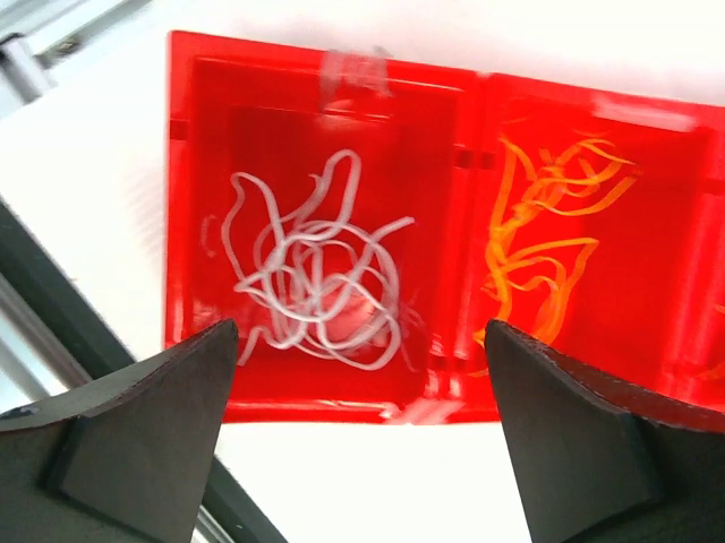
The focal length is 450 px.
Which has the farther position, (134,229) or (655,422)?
(134,229)

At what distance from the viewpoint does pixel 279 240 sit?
0.804 feet

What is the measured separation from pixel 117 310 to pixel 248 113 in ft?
0.425

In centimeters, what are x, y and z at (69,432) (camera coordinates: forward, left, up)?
(6.5, 4.4, -2.3)

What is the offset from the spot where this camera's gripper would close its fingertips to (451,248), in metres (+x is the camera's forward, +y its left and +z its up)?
(0.035, -0.037, 0.030)

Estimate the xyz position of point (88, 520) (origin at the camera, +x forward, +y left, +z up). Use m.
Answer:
(0.072, 0.045, -0.040)

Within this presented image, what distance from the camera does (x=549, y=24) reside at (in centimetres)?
25.1

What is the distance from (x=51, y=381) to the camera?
0.245 m

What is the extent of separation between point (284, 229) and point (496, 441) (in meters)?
0.196

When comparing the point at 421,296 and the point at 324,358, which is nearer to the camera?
the point at 421,296

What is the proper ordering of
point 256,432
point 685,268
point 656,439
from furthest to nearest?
1. point 256,432
2. point 685,268
3. point 656,439

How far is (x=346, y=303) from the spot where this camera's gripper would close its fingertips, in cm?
10.6

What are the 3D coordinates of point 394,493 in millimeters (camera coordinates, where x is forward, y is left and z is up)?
(292, -19, -142)

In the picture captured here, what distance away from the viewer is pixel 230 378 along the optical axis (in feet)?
0.463

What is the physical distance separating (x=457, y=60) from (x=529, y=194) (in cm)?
8.6

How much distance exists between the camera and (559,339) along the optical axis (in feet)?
0.913

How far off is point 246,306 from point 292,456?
10.2 centimetres

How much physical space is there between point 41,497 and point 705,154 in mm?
253

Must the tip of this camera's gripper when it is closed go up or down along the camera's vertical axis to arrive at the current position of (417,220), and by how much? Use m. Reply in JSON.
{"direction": "up", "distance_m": 0.047}

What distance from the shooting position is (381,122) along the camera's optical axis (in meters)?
0.239

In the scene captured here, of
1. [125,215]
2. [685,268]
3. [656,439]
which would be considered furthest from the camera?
[125,215]

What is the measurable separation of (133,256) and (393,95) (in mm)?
164

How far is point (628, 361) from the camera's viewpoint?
234 millimetres

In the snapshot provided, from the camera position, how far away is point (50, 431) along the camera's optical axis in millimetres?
61

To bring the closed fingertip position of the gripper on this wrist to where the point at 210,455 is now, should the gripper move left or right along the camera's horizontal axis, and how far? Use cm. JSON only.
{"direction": "left", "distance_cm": 4.1}

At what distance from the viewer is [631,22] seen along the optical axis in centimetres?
25.8

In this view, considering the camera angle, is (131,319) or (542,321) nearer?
(131,319)
